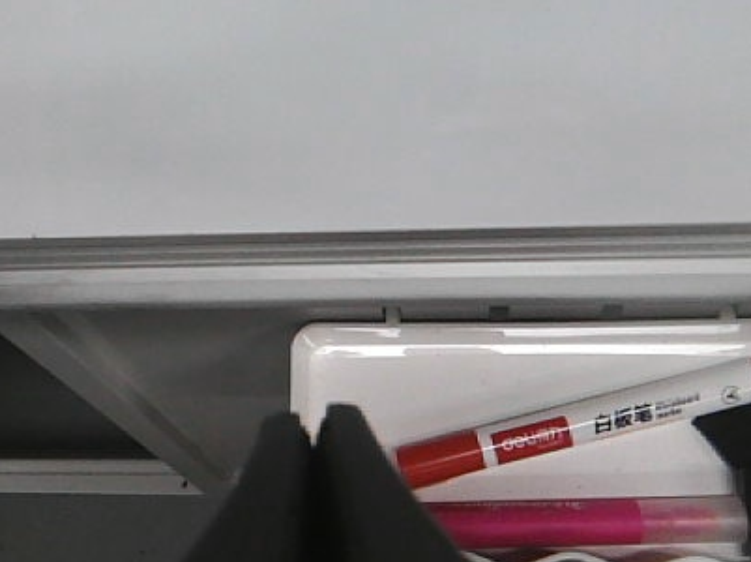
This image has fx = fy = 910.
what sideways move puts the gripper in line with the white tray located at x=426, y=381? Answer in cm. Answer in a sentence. Relative to the jaws, the side-to-side position of the white tray located at x=426, y=381 is 4.4 cm right.
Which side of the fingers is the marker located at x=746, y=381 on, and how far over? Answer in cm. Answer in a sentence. To line the gripper up with the marker located at x=746, y=381, it needs to move 15.7 cm right.
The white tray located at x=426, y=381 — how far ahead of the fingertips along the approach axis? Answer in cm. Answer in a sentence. The along-axis distance from the fingertips to the white tray located at x=426, y=381 works out to 21.1 cm.
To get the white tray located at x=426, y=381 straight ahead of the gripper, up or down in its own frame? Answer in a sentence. In the tool frame, pointing straight at the white tray located at x=426, y=381 requires the gripper to move down.
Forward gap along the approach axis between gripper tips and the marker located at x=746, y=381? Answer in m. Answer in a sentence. The marker located at x=746, y=381 lies ahead of the gripper tips, along the gripper axis, by 0.192 m.
